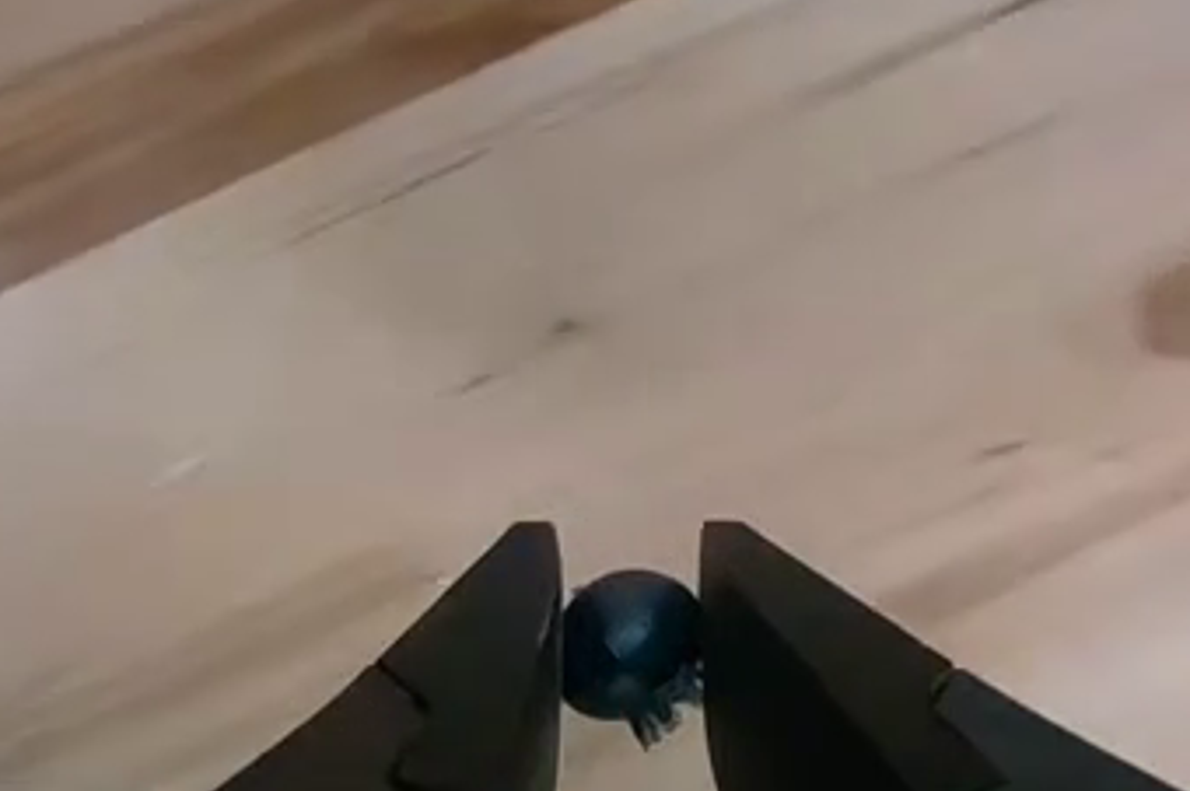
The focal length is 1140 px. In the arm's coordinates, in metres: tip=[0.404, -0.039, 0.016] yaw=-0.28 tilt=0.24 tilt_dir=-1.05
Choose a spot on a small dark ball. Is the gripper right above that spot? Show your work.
Small dark ball: pixel (631, 617)
Where the gripper would land: (647, 581)
Offset right in the image ~ -0.002 m
Offset up in the image ~ -0.001 m
Image right, in the arm's axes = (cos(yaw), sin(yaw)) = (cos(-0.28), sin(-0.28)) = (0.961, -0.276)
Image up, in the arm's axes = (-sin(yaw), cos(yaw)) = (0.276, 0.961)
Move = offset right * image right + offset up * image up = -0.002 * (0.961, -0.276) + (-0.001) * (0.276, 0.961) = (-0.002, 0.000) m
Target = tip + move = (0.404, -0.039) + (-0.002, 0.000) = (0.402, -0.039) m
Distance to move = sqrt((-0.002)**2 + 0.000**2) = 0.002 m
Lined up (within 0.02 m)? 0.002 < 0.02, so yes
